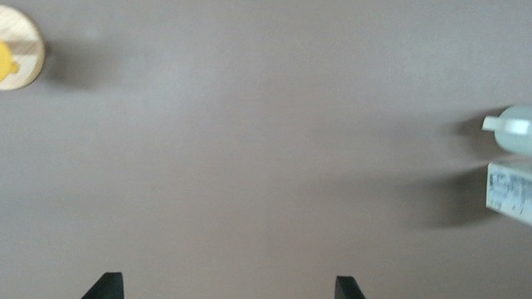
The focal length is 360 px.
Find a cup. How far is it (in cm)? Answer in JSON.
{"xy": [520, 128], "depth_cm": 48.9}
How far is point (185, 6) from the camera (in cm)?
55.1
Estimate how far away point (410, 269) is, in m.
0.599
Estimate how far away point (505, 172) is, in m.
0.536
